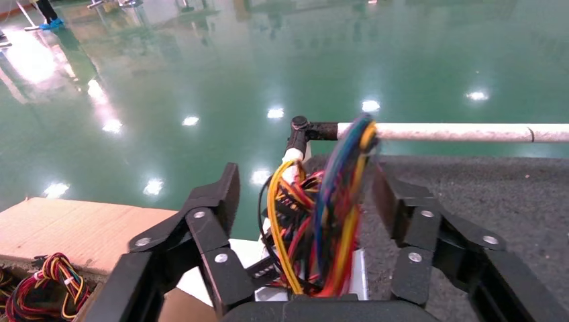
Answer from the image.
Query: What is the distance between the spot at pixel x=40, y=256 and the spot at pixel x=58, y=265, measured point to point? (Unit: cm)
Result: 4.0 centimetres.
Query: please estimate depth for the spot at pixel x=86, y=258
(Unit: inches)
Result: 14.6 inches.
